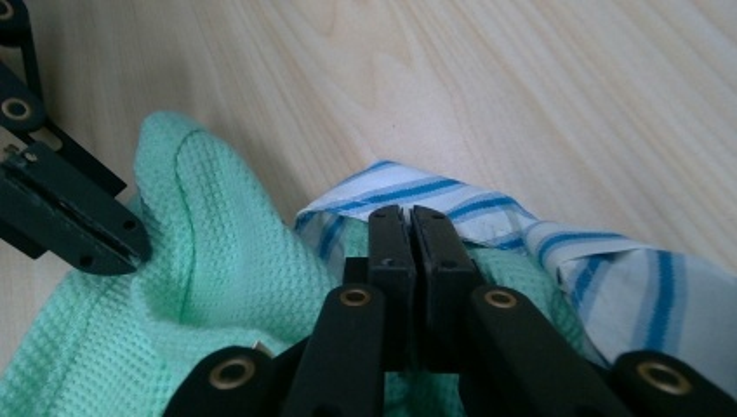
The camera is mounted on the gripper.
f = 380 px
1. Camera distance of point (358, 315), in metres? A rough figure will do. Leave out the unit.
0.06
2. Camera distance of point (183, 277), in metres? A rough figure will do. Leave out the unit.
0.10
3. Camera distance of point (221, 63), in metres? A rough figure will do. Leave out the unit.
0.15
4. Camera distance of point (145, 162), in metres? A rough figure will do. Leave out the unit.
0.11
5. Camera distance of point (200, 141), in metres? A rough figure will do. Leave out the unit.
0.10
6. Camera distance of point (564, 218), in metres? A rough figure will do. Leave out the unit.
0.12
